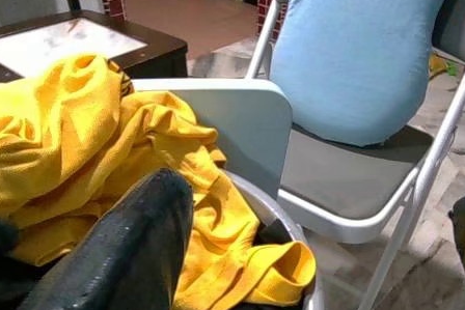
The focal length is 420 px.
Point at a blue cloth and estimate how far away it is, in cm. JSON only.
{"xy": [353, 46], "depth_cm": 75.2}
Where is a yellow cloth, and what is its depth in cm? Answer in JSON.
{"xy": [56, 144], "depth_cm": 28.1}
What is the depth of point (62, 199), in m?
0.292
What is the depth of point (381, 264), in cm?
83.6
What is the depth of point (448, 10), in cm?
73.8
